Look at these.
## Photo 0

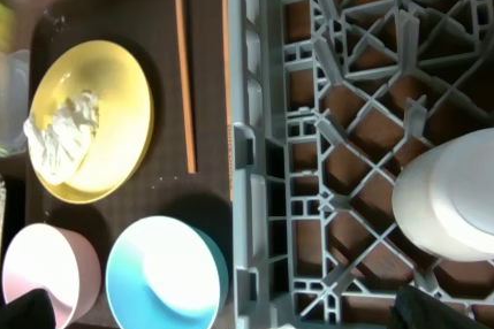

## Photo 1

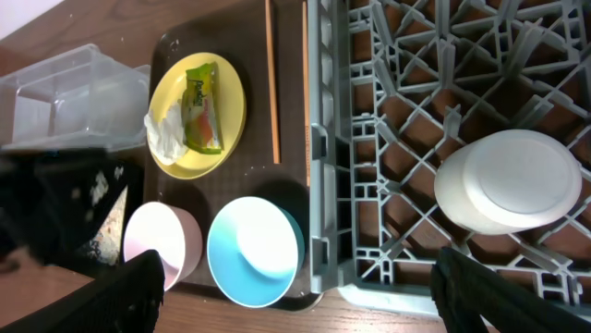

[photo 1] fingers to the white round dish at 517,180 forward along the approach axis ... 79 mm
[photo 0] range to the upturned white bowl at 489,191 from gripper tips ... 143 mm
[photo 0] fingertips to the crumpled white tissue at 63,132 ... 374 mm
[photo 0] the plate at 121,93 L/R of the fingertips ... left
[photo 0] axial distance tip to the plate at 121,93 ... 346 mm
